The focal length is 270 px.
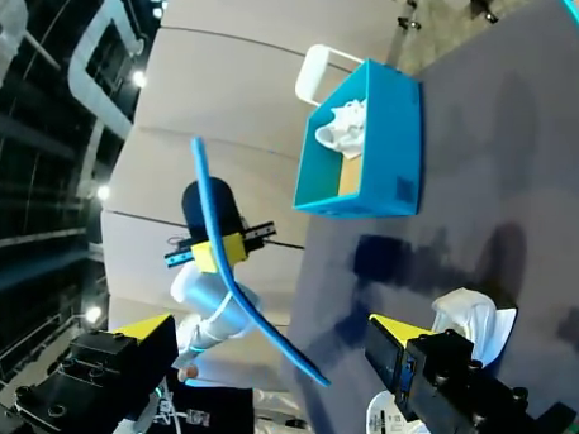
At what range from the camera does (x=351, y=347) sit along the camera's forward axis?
57.8 centimetres

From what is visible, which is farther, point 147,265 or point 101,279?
point 101,279

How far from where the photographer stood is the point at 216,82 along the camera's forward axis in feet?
5.59

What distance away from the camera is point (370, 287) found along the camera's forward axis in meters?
0.57

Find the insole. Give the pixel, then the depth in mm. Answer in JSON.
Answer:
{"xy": [232, 286], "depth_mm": 185}

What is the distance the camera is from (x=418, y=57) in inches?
62.00

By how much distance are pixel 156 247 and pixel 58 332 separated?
536.9cm

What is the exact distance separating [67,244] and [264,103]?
5438mm

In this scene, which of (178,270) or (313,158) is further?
(178,270)

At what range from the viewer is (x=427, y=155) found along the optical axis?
467mm

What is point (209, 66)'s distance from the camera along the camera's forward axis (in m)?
1.65

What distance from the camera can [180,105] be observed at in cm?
170.0

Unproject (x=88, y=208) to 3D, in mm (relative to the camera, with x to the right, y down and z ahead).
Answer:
(-4586, -232, 4842)

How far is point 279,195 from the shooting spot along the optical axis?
188.7 centimetres

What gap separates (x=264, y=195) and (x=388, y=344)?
1783mm

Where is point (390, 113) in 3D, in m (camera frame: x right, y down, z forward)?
(0.199, -0.202, 0.466)

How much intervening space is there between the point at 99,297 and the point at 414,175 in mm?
6894

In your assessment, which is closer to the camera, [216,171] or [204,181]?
[204,181]
